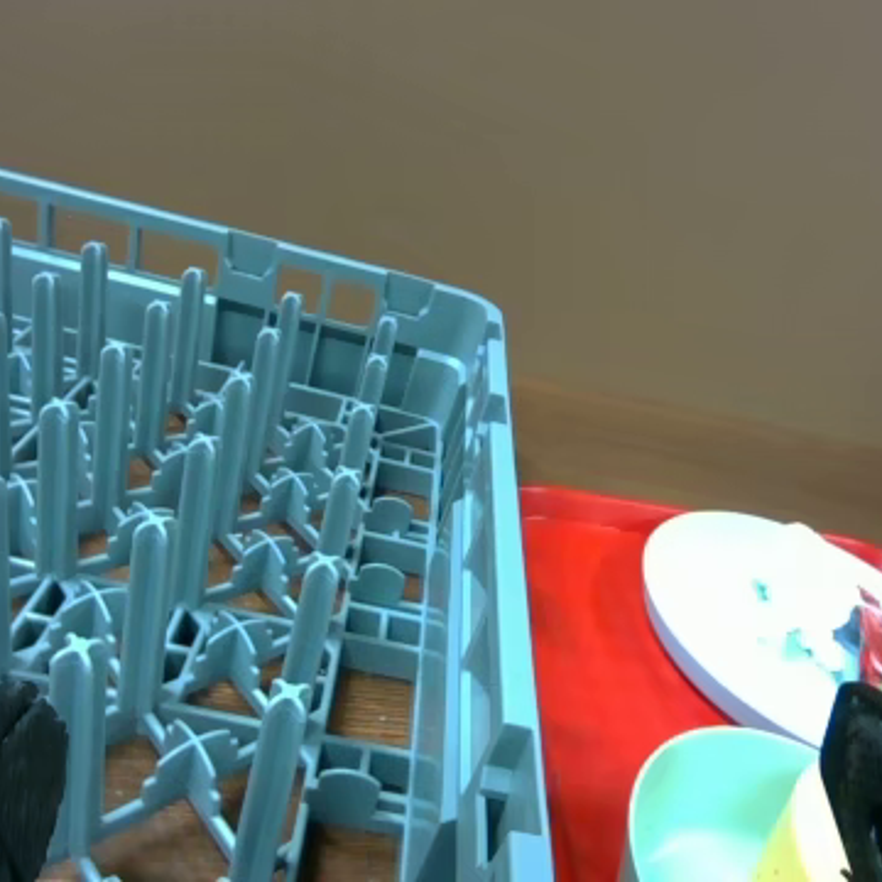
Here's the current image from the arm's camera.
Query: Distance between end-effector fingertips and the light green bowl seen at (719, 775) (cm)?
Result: 23.3 centimetres
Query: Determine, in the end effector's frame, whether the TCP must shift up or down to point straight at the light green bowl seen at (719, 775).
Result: down
